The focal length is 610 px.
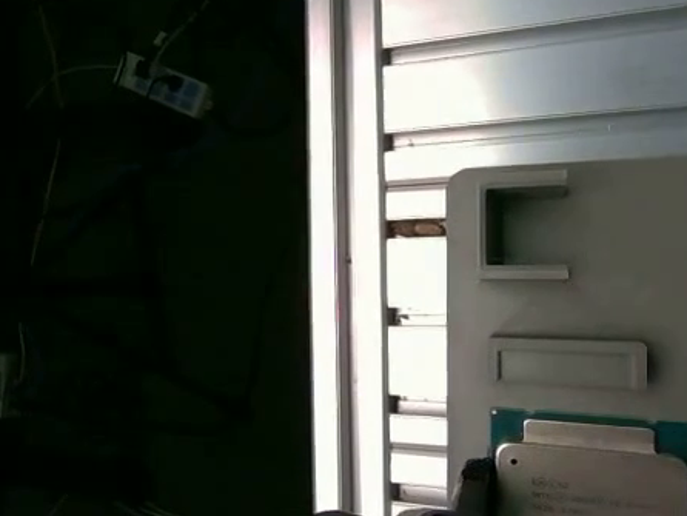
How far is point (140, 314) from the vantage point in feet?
3.92

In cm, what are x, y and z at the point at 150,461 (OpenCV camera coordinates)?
(-38.0, 40.0, 117.8)

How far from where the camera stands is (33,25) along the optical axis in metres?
1.29

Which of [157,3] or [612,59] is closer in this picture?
[612,59]

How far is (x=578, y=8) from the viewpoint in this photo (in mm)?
237

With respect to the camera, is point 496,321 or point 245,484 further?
point 245,484

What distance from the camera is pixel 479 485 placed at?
0.15m

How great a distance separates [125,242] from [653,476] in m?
1.19

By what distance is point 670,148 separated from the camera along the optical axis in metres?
0.23

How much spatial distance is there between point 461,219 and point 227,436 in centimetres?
98.0

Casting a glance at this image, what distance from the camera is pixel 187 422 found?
1.15m

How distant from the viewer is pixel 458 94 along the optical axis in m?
0.25

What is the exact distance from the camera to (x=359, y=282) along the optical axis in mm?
260

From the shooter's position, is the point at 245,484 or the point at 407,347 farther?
the point at 245,484

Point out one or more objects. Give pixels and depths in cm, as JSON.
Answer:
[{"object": "grey plastic tray", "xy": [684, 279], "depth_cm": 22.1}, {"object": "flat silvery green-rimmed cpu", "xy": [592, 502], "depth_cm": 14.3}]

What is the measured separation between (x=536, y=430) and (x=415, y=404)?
0.331ft

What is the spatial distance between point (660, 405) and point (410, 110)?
148 mm

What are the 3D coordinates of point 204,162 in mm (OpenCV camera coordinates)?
(-264, -181, 1145)
